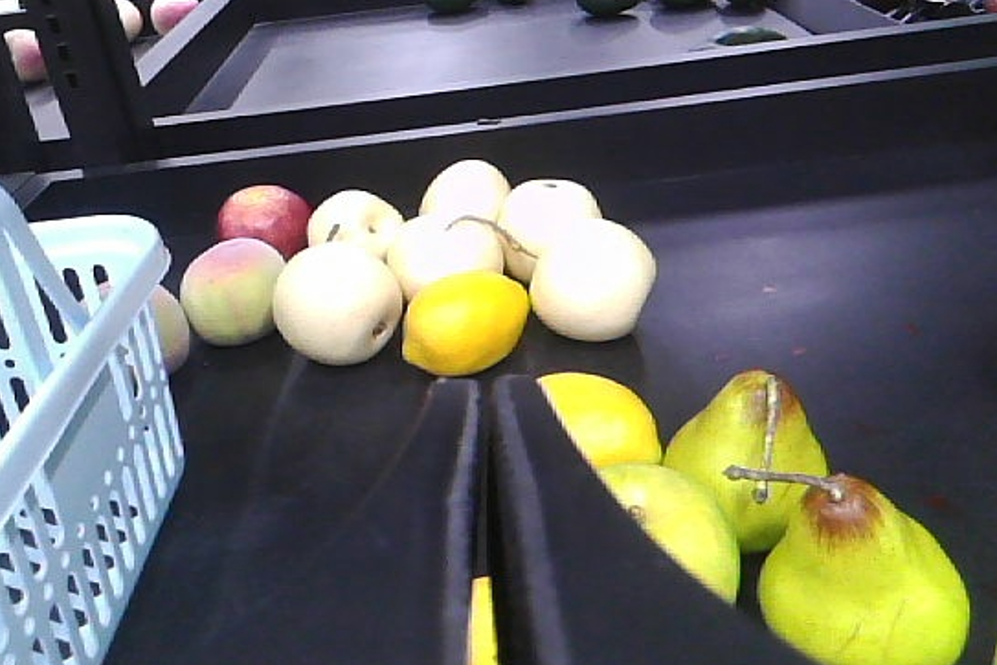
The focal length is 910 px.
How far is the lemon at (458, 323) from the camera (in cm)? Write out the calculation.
Real size ≈ 8.1 cm
Endpoints: (403, 323), (526, 323)
Apparent size = 526 − 403 = 123 px
Depth = focal length × real size / apparent size = 910 × 8.1 / 123 = 59.9 cm
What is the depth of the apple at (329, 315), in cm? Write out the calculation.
Real size ≈ 7.9 cm
Endpoints: (310, 356), (363, 249)
Apparent size = √((363 − 310)² + (356 − 249)²) = 119 px
Depth = focal length × real size / apparent size = 910 × 7.9 / 119 = 60.4 cm
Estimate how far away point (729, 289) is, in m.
0.654
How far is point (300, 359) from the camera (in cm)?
64.4
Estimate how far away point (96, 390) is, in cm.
41.8
